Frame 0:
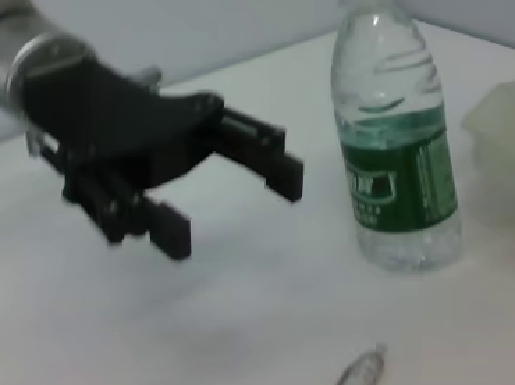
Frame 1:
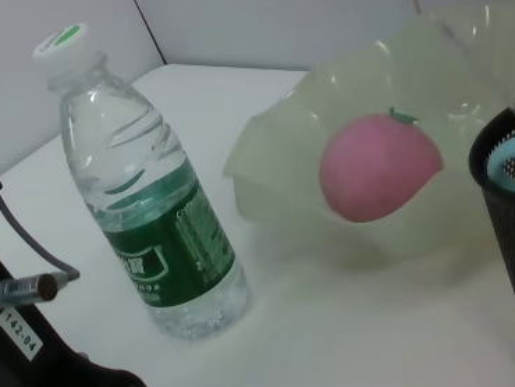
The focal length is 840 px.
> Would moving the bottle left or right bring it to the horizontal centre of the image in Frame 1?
right
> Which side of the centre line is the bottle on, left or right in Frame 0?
right
